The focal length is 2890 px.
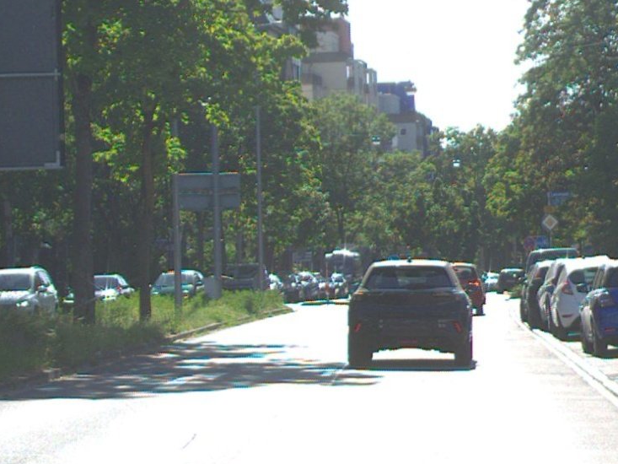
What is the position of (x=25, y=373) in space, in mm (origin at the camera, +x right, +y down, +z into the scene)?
(-3316, 1644, 34044)

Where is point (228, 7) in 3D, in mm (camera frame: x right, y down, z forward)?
(-1435, -3959, 51504)

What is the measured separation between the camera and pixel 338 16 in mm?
49157

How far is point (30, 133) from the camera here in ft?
140

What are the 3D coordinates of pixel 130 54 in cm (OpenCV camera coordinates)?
(-307, -304, 5016)

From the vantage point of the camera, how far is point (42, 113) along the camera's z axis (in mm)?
42625

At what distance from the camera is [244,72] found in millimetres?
60391

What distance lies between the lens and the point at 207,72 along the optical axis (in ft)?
200

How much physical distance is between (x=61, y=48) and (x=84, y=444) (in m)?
19.7

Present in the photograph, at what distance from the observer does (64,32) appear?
1681 inches

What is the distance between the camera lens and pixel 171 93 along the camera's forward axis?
5590 centimetres

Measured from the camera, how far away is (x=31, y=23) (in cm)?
4268

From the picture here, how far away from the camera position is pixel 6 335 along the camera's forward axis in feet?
114
